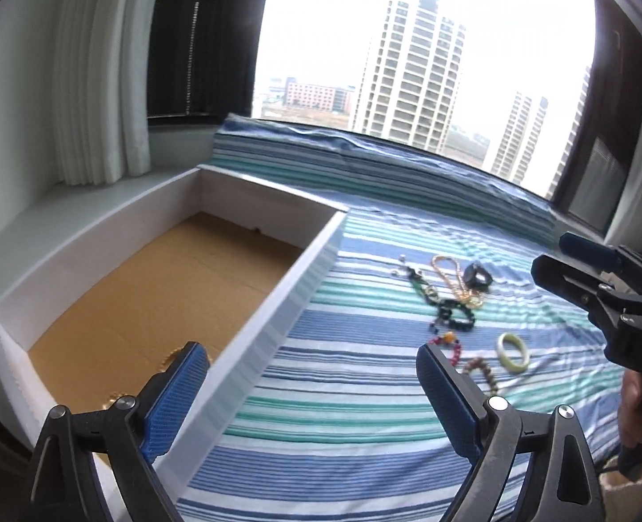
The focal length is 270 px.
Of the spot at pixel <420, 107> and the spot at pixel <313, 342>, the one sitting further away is the spot at pixel <420, 107>.
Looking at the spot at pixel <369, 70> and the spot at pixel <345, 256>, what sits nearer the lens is the spot at pixel <345, 256>.
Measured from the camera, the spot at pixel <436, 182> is 28 inches away.
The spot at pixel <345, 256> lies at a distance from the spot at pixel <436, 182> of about 17 inches.
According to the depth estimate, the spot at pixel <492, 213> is 30 inches from the camera.
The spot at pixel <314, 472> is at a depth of 8 inches.
